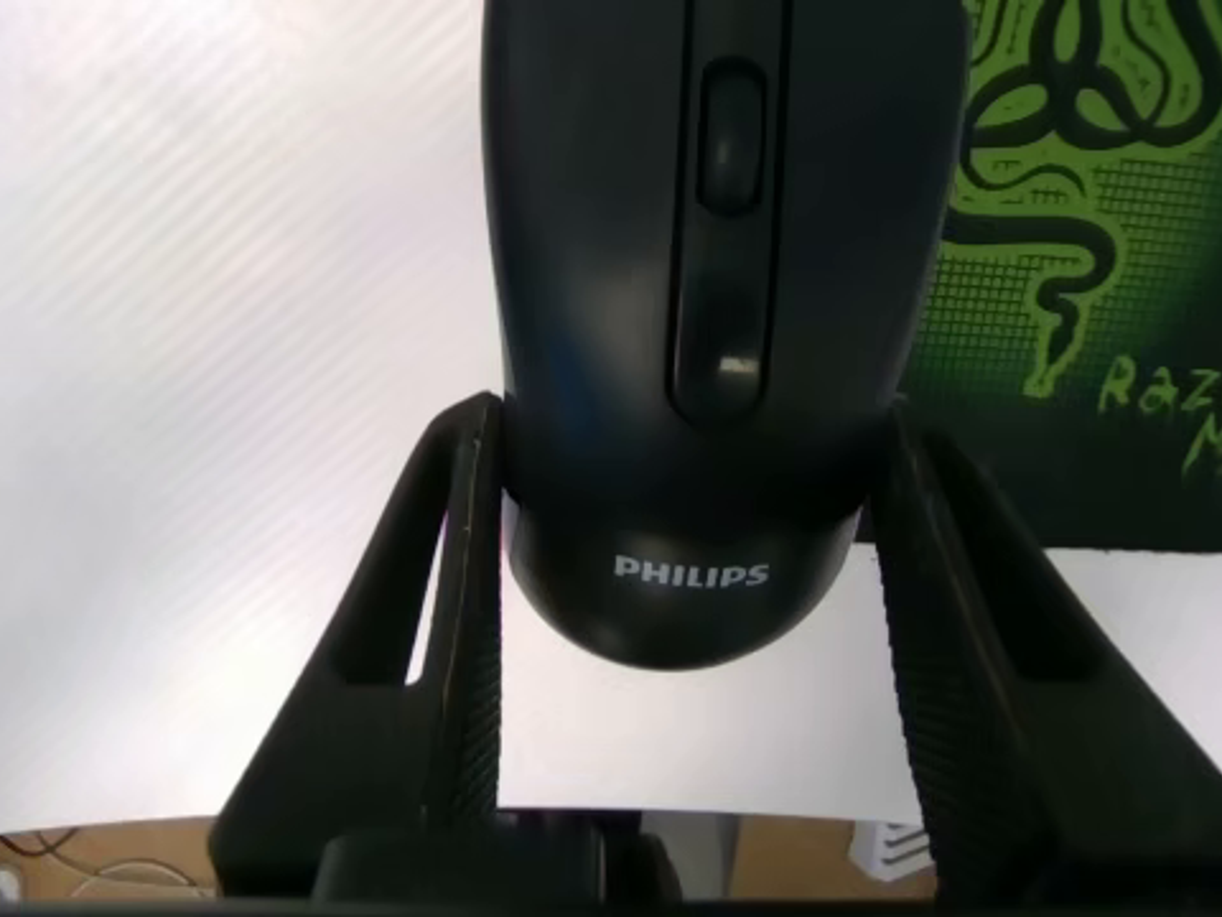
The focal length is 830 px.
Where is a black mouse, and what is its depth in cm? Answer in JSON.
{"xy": [724, 131], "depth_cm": 8.9}
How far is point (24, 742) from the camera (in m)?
0.264
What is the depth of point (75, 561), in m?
0.246
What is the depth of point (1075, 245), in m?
0.250
